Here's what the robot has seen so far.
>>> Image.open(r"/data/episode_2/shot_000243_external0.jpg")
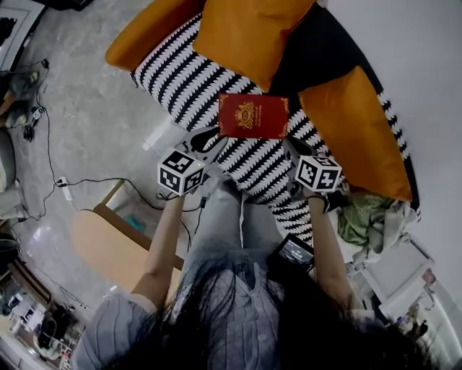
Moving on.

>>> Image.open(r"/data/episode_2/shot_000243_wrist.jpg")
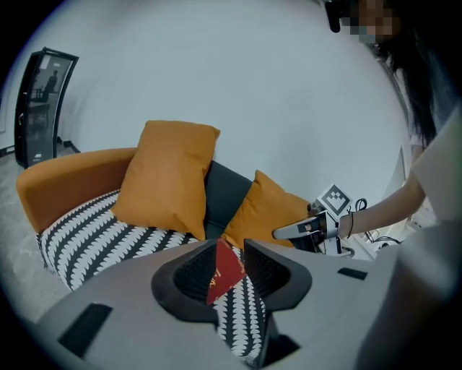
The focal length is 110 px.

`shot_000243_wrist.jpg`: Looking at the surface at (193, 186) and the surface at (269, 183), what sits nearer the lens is the surface at (193, 186).
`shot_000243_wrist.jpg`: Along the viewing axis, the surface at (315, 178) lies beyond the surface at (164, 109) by 12.5cm.
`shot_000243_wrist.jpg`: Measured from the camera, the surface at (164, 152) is 34.7cm away.
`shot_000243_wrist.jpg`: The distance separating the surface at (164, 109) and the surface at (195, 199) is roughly 59.5cm.
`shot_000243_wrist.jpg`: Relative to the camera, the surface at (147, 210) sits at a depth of 28.9cm.
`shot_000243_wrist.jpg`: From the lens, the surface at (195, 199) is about 36.2cm away.
